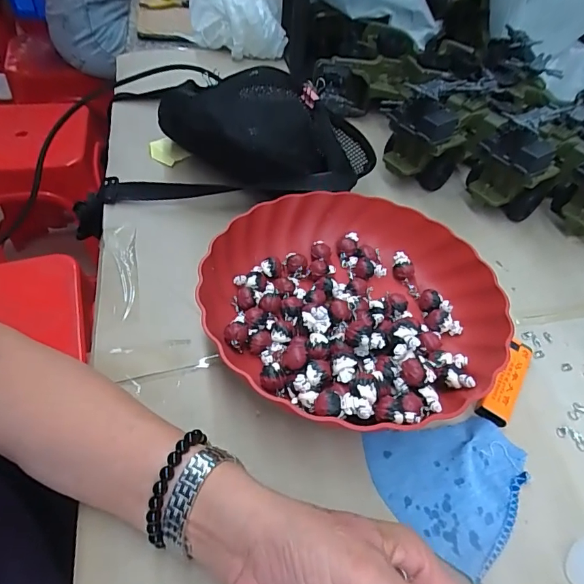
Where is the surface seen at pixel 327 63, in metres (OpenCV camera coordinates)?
(0.047, -0.303, 0.569)

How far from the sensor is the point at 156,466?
0.242 m

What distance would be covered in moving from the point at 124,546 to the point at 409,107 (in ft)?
1.567

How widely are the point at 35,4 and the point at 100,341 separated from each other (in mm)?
1369

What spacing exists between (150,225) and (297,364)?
241 millimetres

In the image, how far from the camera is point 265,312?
14.13 inches

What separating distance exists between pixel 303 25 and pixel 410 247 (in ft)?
1.528

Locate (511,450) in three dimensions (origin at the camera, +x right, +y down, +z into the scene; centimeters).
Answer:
(16.2, 11.7, 31.6)

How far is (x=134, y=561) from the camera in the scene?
25.9cm

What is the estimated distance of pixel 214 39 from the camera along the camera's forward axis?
26.77 inches

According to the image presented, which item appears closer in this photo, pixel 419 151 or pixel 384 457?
pixel 384 457

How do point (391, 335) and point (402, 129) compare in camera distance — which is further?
point (402, 129)

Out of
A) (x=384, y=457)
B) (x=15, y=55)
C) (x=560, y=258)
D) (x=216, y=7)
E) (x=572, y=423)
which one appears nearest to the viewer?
(x=384, y=457)

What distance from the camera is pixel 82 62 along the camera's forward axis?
105.4 cm

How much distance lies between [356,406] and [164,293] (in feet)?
0.686

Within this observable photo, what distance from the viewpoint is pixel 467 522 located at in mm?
279

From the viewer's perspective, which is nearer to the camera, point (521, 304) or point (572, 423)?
point (572, 423)

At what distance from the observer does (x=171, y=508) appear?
233 millimetres

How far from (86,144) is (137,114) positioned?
0.437m

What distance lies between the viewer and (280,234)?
41.5 cm

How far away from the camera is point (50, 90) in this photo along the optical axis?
3.788 ft

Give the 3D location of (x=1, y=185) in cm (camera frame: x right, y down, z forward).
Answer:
(-59.2, -21.7, 87.3)

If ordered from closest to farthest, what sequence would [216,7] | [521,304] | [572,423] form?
[572,423] < [521,304] < [216,7]
